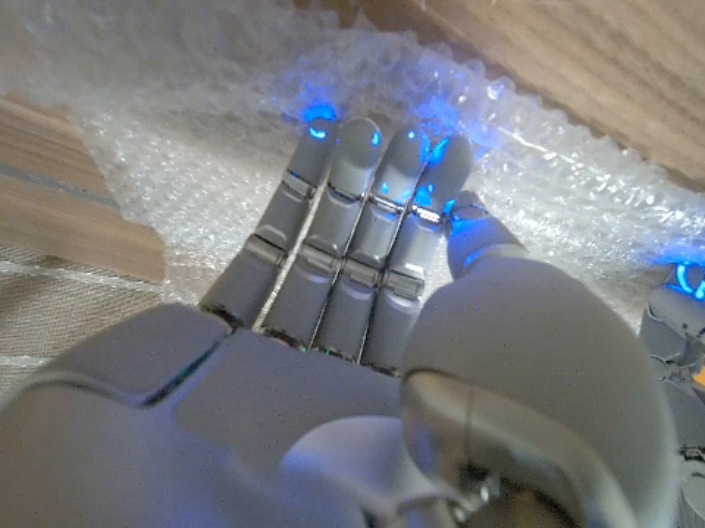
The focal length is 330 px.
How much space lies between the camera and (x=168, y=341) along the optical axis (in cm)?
6.4

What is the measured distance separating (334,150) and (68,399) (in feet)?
0.30

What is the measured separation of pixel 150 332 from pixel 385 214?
0.266ft

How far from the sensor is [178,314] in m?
0.07

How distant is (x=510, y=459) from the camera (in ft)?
0.14

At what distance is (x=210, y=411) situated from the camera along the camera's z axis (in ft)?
0.18

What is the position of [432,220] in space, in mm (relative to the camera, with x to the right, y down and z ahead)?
(30, -15, 120)

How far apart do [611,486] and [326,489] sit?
38 mm

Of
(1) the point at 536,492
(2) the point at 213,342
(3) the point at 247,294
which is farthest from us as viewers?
(3) the point at 247,294

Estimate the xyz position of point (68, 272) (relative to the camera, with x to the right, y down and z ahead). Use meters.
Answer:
(-0.271, 0.008, 0.317)

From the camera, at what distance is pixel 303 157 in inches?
4.41

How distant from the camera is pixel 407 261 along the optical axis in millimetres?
120

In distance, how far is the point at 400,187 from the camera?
0.12 metres

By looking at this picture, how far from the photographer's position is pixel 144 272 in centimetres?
29.1

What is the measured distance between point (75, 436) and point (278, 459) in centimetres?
2.9

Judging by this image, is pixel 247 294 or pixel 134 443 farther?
pixel 247 294

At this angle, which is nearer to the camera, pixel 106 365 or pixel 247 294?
pixel 106 365

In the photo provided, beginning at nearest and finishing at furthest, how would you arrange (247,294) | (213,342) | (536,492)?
(536,492) → (213,342) → (247,294)

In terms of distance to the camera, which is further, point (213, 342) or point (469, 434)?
point (213, 342)

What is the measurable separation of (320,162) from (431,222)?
4.4 centimetres

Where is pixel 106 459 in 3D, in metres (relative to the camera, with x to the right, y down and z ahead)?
(-0.035, 0.026, 0.046)

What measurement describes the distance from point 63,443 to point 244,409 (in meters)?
0.03

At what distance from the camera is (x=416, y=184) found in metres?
0.12
